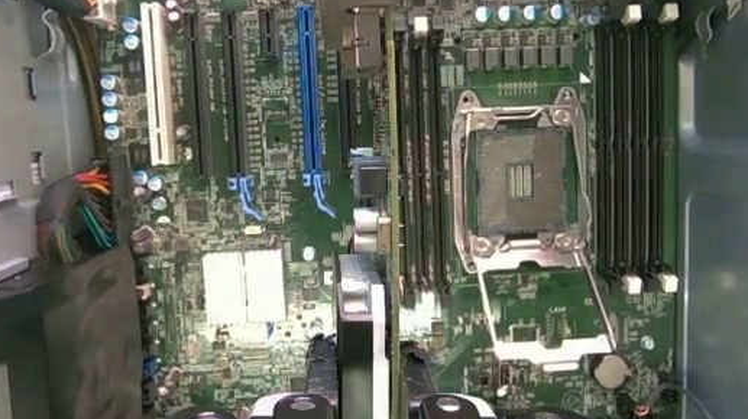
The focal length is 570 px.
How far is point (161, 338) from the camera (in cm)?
32.6
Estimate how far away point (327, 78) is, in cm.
31.4
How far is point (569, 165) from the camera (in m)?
0.320
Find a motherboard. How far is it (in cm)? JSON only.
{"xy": [530, 117], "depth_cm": 31.7}
